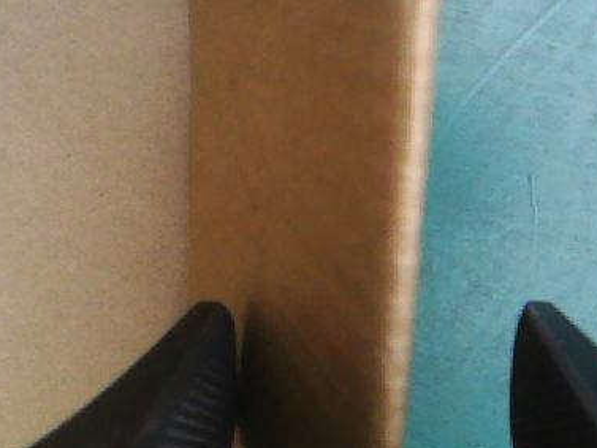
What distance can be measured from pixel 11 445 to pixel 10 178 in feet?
0.220

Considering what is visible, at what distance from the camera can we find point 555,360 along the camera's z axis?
0.322 feet

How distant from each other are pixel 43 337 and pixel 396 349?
12.6cm

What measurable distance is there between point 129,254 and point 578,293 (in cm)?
10.9

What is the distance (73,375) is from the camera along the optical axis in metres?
0.200

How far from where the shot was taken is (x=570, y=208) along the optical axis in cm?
18.3

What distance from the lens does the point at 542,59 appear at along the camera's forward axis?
0.572 feet

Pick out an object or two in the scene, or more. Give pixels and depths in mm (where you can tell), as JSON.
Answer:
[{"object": "tray floor", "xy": [18, 127], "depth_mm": 184}, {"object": "wall", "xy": [309, 127]}]

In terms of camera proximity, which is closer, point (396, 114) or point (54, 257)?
point (396, 114)

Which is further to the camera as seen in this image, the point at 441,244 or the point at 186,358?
the point at 441,244

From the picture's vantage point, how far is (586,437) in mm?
88

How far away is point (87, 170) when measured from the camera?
186mm

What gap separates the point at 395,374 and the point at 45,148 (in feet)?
0.389

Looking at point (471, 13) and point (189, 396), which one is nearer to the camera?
point (189, 396)

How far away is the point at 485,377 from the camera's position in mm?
196

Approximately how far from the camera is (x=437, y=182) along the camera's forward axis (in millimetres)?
183

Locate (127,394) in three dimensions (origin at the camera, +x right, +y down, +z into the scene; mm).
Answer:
(-19, 19, 94)

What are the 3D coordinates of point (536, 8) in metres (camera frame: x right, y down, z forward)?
(0.054, -0.049, 0.172)
